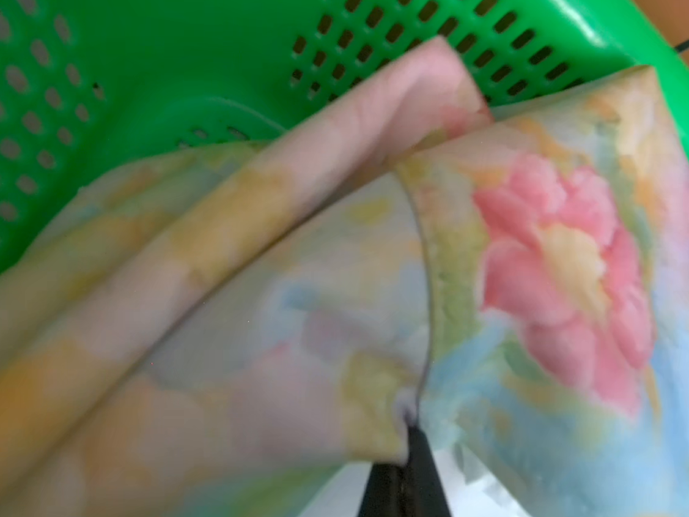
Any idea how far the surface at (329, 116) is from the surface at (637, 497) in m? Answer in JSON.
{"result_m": 0.101}
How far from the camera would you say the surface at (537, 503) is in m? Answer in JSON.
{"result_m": 0.087}
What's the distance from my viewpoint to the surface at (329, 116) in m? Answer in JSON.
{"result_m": 0.093}
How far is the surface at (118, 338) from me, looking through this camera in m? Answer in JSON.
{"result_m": 0.084}
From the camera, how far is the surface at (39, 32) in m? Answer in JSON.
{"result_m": 0.093}
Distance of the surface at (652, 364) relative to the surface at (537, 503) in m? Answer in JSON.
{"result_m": 0.038}
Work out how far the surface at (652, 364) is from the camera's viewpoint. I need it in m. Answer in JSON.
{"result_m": 0.085}
